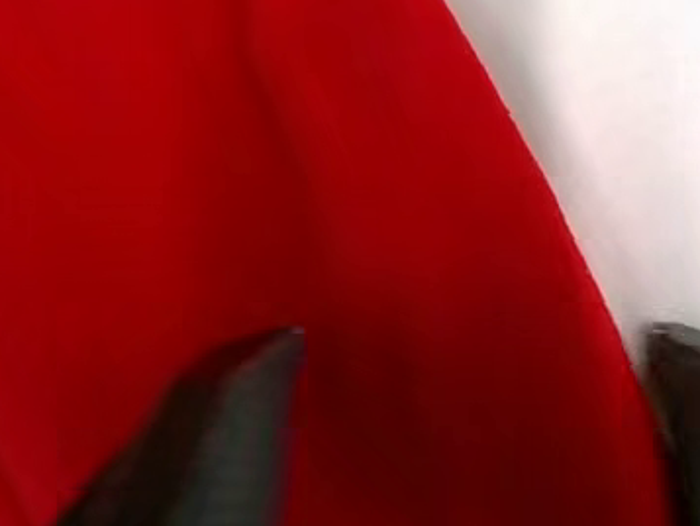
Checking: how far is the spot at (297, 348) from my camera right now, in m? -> It's about 0.096 m away.
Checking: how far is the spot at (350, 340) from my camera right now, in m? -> It's about 0.094 m away.
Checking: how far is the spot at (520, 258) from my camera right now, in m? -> It's about 0.086 m away.
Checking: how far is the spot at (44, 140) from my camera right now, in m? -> It's about 0.101 m away.
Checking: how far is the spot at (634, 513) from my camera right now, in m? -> It's about 0.081 m away.
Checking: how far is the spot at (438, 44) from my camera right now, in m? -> It's about 0.089 m away.
